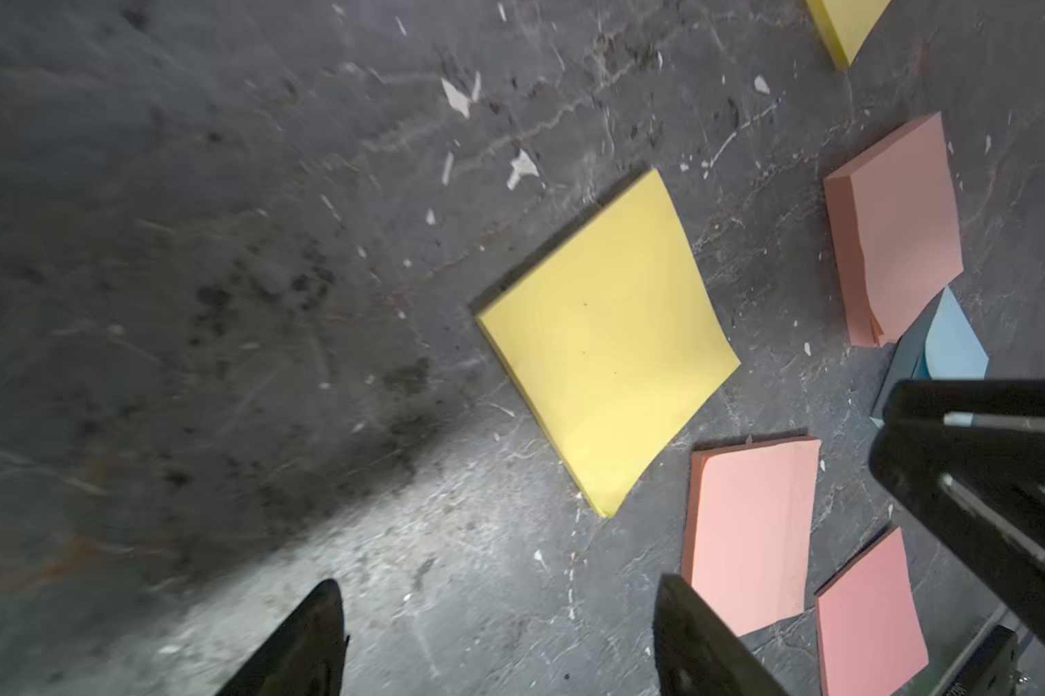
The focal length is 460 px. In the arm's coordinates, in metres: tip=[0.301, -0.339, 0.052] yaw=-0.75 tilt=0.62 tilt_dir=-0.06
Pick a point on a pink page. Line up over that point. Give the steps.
Pink page: at (755, 481)
Going straight down, the gripper lands at: (437, 534)
Offset right in the image ≈ 0.131 m
Offset up in the image ≈ -0.007 m, after correcting for the viewing angle (in raw pixels, the point is above the landing spot)
Image right, in the arm's axes = (cos(yaw), sin(yaw)) = (cos(-0.75), sin(-0.75)) = (0.732, -0.682)
Image up, in the arm's axes = (-sin(yaw), cos(yaw)) = (0.682, 0.732)
Move = offset right * image right + offset up * image up = 0.131 * (0.732, -0.682) + (-0.007) * (0.682, 0.732) = (0.091, -0.094) m
New position = tip + move = (0.301, -0.339) + (0.091, -0.094) = (0.392, -0.433) m
Distance to move = sqrt(0.091^2 + (-0.094)^2) = 0.131 m
Lined up already (within 0.02 m)? 0.131 >= 0.02, so no
